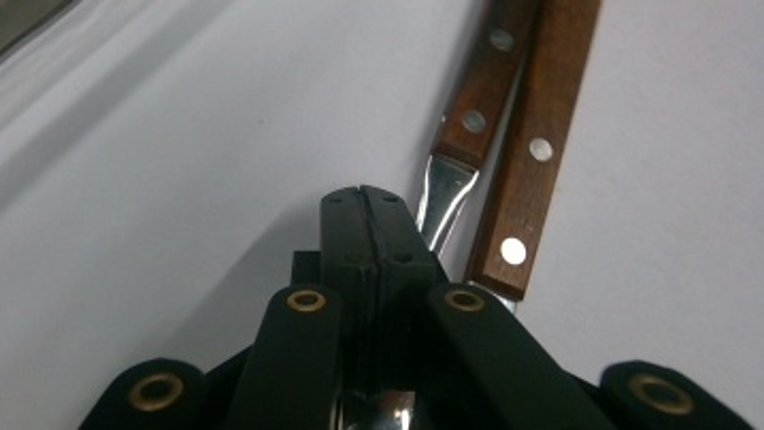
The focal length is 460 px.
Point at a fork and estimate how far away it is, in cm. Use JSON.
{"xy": [447, 196], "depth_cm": 11.9}
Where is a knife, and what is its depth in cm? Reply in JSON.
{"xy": [530, 196], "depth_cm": 11.2}
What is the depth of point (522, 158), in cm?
11.4
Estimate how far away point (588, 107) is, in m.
0.131
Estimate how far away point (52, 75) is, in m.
0.123
